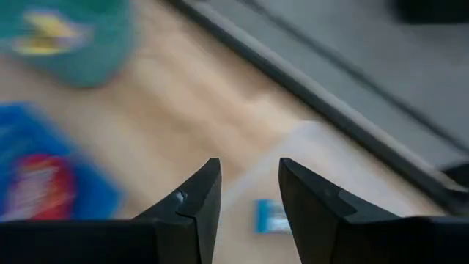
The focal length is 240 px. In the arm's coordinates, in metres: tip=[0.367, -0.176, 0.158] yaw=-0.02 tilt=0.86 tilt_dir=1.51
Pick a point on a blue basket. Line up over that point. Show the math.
Blue basket: pixel (30, 136)
Where the gripper would land: (236, 221)
Offset right in the image ≈ -0.225 m
Offset up in the image ≈ 0.081 m
Image right, in the arm's axes = (cos(yaw), sin(yaw)) = (cos(-0.02), sin(-0.02)) = (1.000, -0.020)
Image up, in the arm's axes = (-sin(yaw), cos(yaw)) = (0.020, 1.000)
Move = offset right · image right + offset up · image up = -0.225 · (1.000, -0.020) + 0.081 · (0.020, 1.000) = (-0.223, 0.086) m
New position = tip + move = (0.367, -0.176) + (-0.223, 0.086) = (0.144, -0.090) m
Length of the move = √((-0.223)² + 0.086²) = 0.239 m
Lined up already (within 0.02 m)? 0.239 ≥ 0.02, so no
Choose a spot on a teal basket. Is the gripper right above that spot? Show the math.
Teal basket: pixel (83, 66)
Where the gripper would land: (236, 221)
Offset right in the image ≈ -0.174 m
Offset up in the image ≈ 0.154 m
Image right, in the arm's axes = (cos(yaw), sin(yaw)) = (cos(-0.02), sin(-0.02)) = (1.000, -0.020)
Image up, in the arm's axes = (-sin(yaw), cos(yaw)) = (0.020, 1.000)
Move = offset right · image right + offset up · image up = -0.174 · (1.000, -0.020) + 0.154 · (0.020, 1.000) = (-0.171, 0.157) m
New position = tip + move = (0.367, -0.176) + (-0.171, 0.157) = (0.196, -0.019) m
Length of the move = √((-0.171)² + 0.157²) = 0.232 m
Lined up (within 0.02 m)? 0.232 ≥ 0.02, so no
